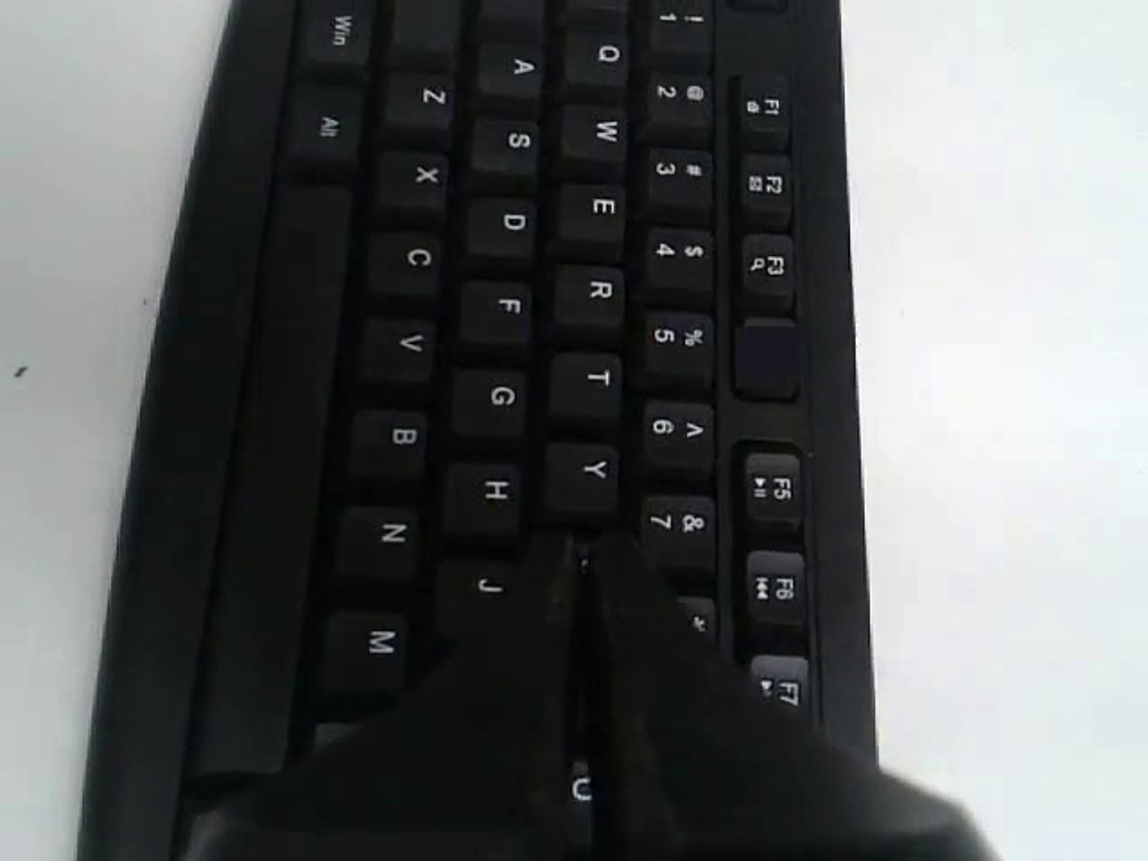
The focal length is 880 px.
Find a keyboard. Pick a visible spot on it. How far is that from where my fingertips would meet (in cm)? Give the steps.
Where the fingertips would meet: pixel (584, 642), depth ≈ 12.0 cm
Keyboard: pixel (508, 277), depth ≈ 18.4 cm
Ahead = object depth - fingertip depth = 18.4 - 12.0 = 6.4 cm
Right of the fingertips ≈ -1.5 cm
Down from the fingertips ≈ -5.8 cm
Distance = sqrt(ahead^2 + right^2 + down^2) = sqrt(6.4^2 + (-1.5)^2 + (-5.8)^2) = 8.8 cm
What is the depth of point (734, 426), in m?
0.178
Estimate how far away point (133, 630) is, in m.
0.163
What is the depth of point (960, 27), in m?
0.232
